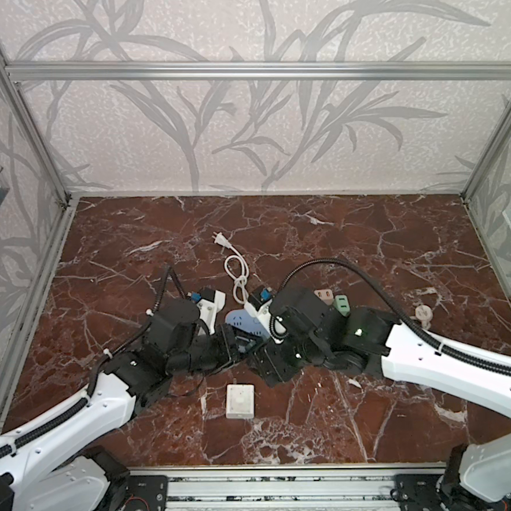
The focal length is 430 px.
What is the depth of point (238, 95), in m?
1.045
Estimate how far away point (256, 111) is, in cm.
108.2
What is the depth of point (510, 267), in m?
1.107
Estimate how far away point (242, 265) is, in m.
1.074
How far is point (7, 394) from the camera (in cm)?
89.1
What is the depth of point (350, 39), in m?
0.940
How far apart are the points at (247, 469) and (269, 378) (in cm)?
24.3
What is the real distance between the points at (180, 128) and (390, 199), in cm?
63.1
